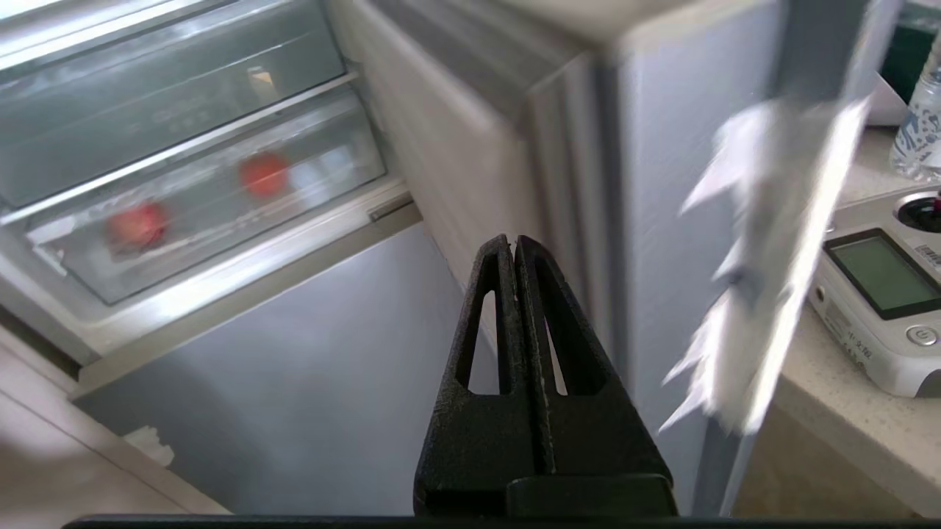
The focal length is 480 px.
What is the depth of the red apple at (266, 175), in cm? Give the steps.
True size ~ 6.5 cm
Endpoints: (240, 175), (287, 175)
Size in the image = 287 - 240 = 47 px
Distance from the camera = focal length * true size / size in the image = 480 * 6.5 / 47 = 66.4 cm
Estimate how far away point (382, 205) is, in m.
0.78
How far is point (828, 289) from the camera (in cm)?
36.1
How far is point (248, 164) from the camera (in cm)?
68.4
